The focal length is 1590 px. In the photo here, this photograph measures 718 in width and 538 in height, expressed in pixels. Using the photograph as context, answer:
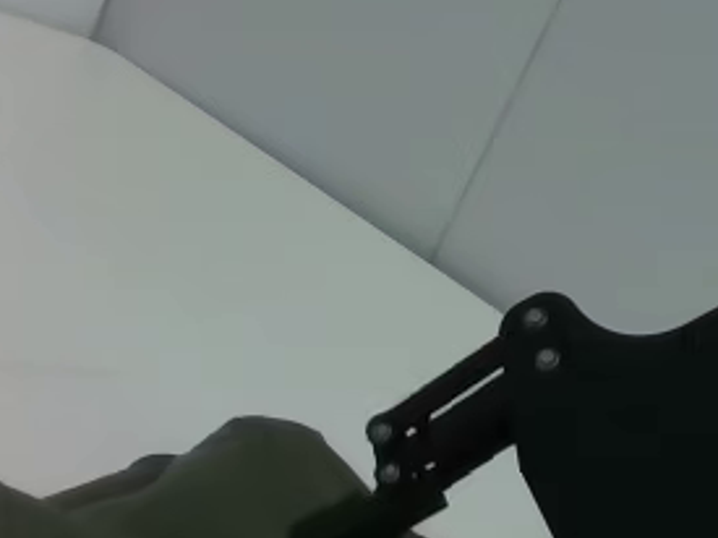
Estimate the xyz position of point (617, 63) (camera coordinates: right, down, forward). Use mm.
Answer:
(165, -131, 1012)

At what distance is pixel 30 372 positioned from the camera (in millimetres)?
570

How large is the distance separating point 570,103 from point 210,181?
0.24m

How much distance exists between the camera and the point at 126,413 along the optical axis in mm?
574

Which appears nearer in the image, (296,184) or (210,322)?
(210,322)

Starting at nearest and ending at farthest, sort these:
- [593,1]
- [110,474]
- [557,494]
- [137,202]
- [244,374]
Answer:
[557,494] → [110,474] → [244,374] → [137,202] → [593,1]

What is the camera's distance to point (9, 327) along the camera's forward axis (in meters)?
0.60

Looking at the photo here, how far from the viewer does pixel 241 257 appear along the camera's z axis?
86.3cm

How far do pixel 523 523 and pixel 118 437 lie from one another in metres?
0.20

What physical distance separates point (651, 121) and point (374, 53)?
22.1 centimetres

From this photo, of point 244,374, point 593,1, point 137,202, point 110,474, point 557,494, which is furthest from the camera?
point 593,1

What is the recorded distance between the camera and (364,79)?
112.3 cm

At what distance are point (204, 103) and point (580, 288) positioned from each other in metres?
0.35

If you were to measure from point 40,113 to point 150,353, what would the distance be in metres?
0.35

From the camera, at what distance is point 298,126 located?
115.3 centimetres

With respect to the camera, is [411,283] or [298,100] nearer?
[411,283]

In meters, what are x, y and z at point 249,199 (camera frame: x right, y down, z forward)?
(-0.069, -0.044, 1.001)

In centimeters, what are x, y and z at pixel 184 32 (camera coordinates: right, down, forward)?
(-13.4, -18.1, 121.7)

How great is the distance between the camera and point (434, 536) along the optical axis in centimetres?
60.2

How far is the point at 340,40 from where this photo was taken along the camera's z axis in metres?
1.14

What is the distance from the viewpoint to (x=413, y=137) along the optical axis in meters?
1.10

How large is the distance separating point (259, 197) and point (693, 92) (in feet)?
0.92

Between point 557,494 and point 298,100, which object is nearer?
point 557,494
